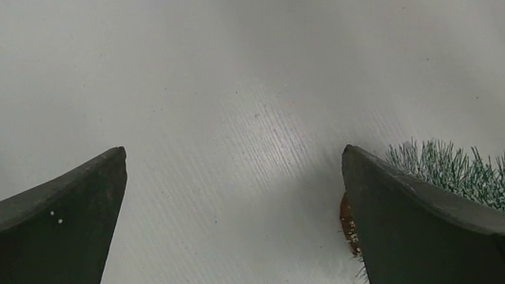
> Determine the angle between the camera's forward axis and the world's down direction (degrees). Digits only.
19
